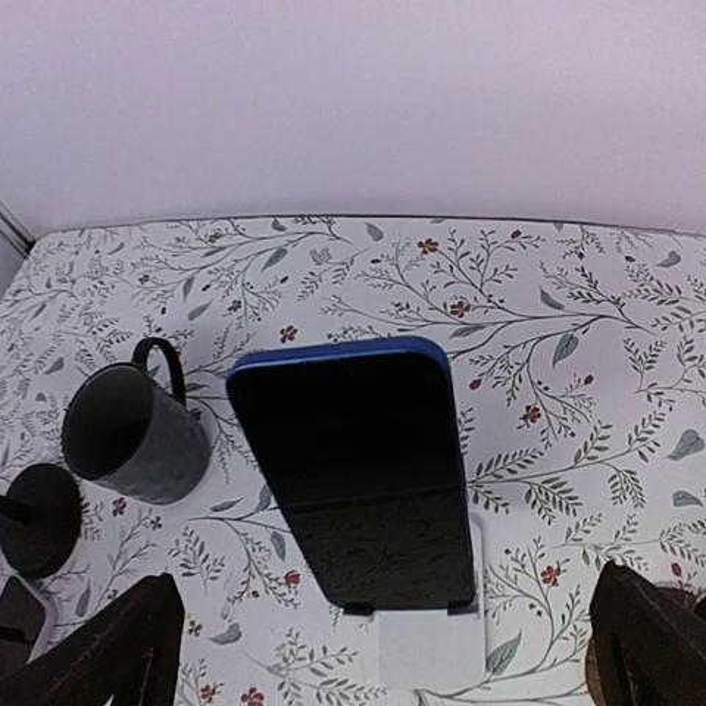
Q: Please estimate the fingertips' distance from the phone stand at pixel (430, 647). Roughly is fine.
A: 23 cm.
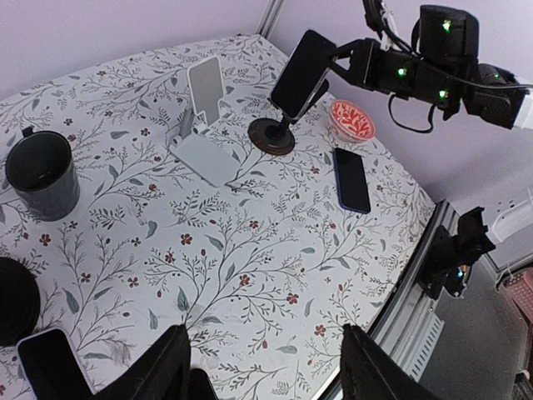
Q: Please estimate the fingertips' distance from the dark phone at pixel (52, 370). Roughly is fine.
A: 30 cm.
